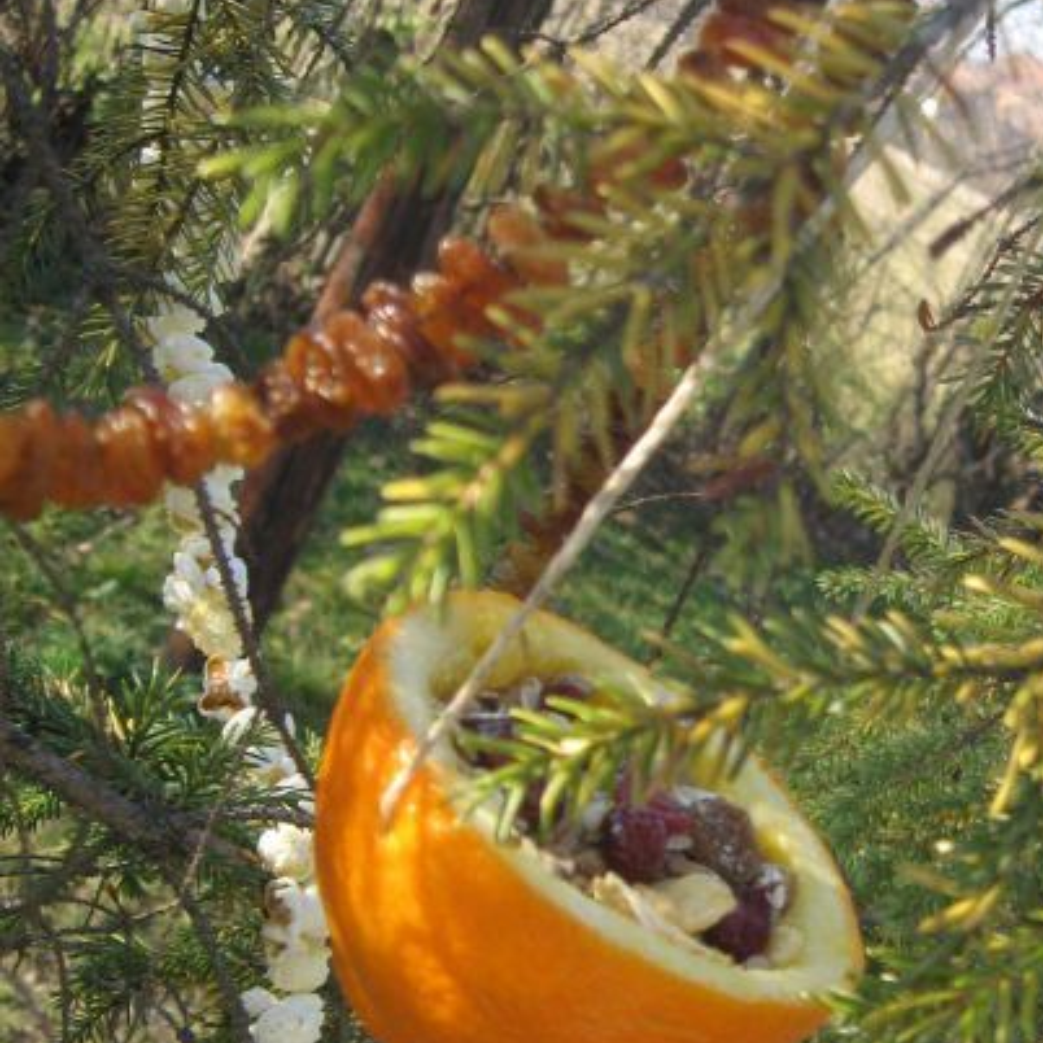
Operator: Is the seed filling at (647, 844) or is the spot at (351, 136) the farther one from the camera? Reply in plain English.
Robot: The seed filling at (647, 844) is further away.
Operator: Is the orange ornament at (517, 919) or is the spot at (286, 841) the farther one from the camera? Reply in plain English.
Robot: The spot at (286, 841) is further away.
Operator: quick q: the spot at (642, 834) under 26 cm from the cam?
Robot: No
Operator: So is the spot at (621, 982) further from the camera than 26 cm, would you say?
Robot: Yes
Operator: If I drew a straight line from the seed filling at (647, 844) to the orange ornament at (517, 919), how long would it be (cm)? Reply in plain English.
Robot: roughly 3.7 cm
